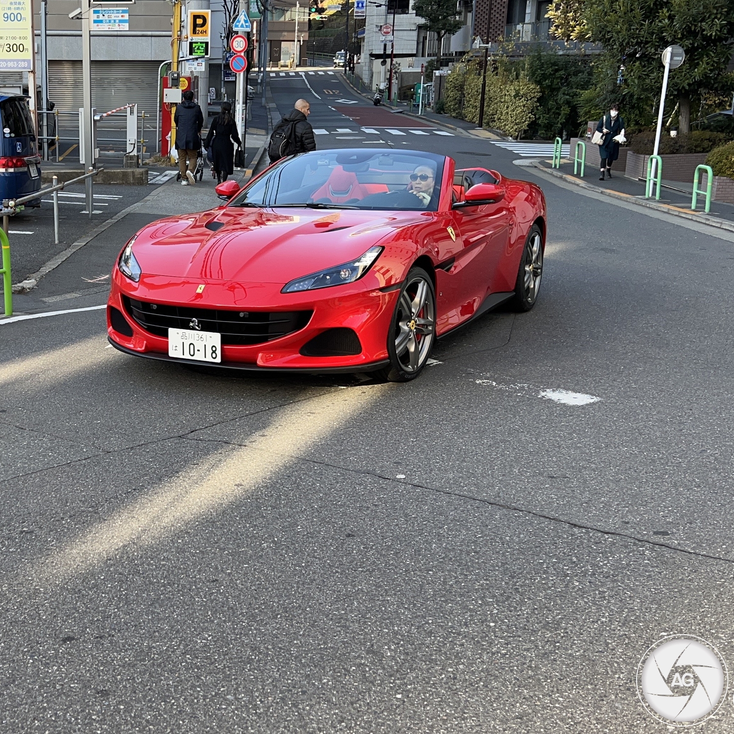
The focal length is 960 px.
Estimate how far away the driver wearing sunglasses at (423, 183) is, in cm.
691.0
